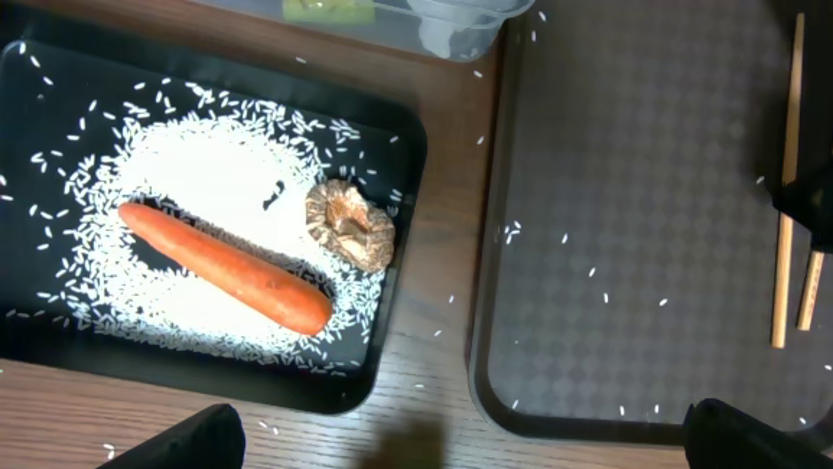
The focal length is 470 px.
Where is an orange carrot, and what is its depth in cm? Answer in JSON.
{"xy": [267, 289], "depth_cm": 27.5}
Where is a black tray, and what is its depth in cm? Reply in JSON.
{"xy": [101, 58], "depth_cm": 28.1}
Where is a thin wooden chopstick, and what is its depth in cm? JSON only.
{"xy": [813, 276], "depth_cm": 34.3}
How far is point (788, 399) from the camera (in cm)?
34.6
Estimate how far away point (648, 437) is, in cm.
33.2
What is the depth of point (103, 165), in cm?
28.4
